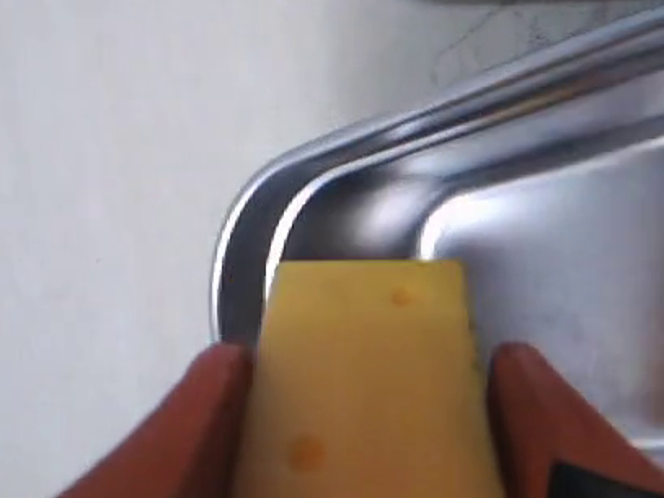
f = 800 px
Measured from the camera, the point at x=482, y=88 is 5 inches away.
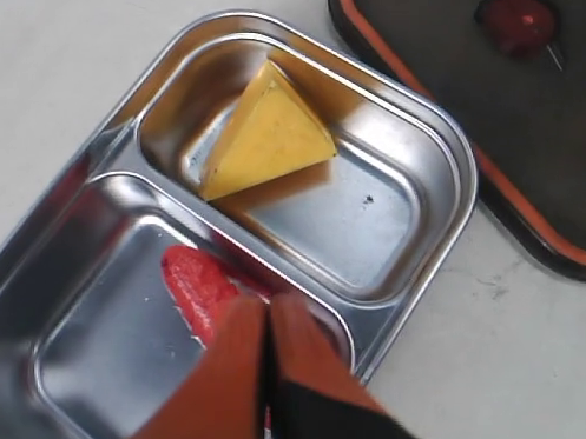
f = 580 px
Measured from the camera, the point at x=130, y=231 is 12 inches away.
